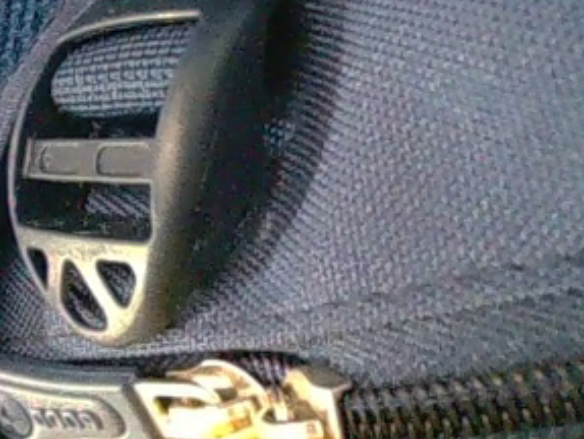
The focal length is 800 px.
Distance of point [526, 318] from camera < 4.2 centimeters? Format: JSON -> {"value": false}
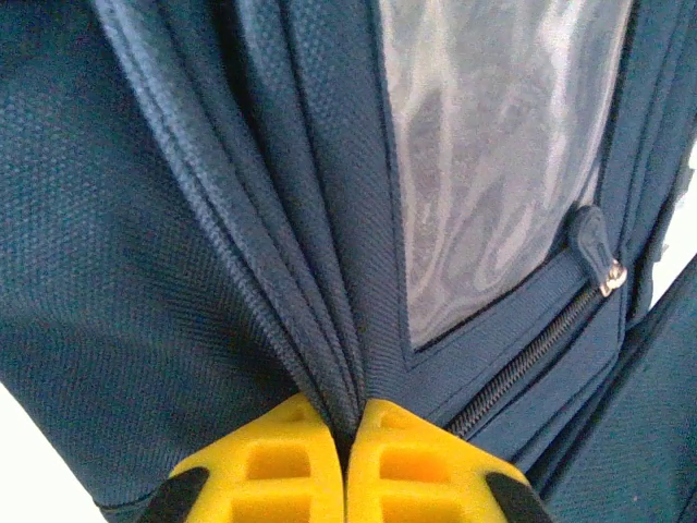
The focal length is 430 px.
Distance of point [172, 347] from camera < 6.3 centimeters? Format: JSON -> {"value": false}
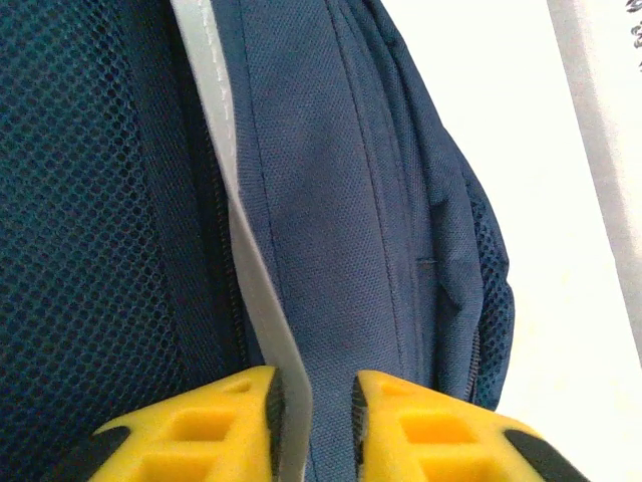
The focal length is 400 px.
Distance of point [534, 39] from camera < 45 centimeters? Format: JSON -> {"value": true}
